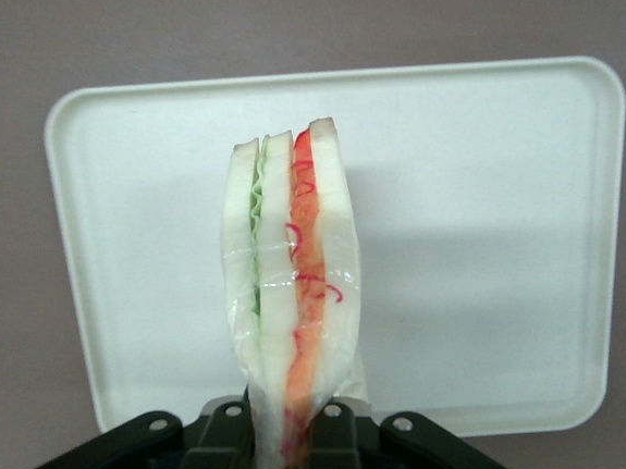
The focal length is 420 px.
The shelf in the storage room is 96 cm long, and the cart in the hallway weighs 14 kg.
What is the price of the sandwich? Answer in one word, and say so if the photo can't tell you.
Unknown
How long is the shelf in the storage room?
The shelf in the storage room is 96 cm long.
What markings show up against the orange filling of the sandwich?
Thin, curly red strands
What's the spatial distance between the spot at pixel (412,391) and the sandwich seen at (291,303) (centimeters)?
Just about 21.9cm.
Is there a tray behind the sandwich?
Yes, there is a pale tray behind the sandwich.
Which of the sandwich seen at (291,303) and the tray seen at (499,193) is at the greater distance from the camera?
The tray, I'd say.
